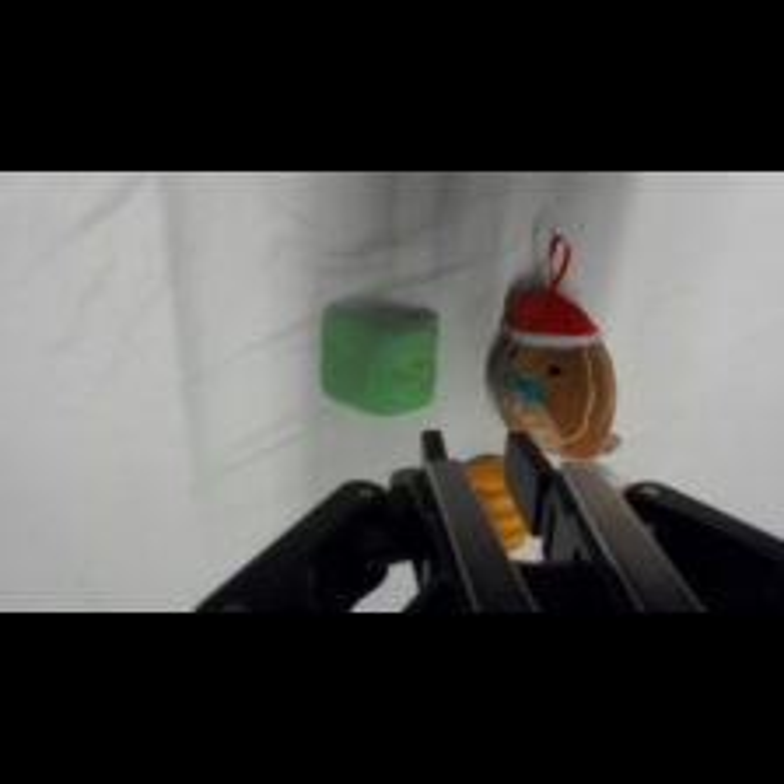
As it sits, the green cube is 3.9 cm tall.
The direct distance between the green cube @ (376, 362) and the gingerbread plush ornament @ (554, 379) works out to 13.9 cm.
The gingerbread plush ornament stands 9.1 cm high.
